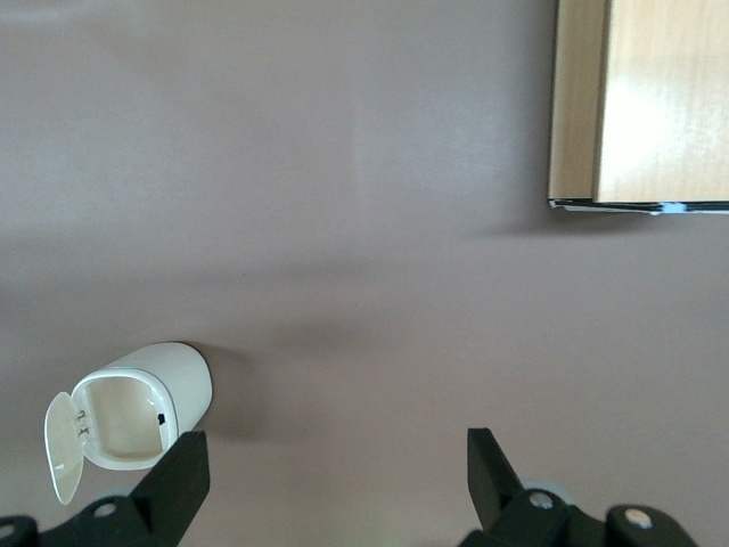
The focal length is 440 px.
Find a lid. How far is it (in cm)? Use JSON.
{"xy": [64, 441], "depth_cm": 49.9}
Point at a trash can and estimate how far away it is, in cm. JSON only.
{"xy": [122, 416], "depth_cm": 56.0}
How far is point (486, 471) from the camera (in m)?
0.11
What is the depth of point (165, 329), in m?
0.65
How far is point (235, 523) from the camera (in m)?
0.70
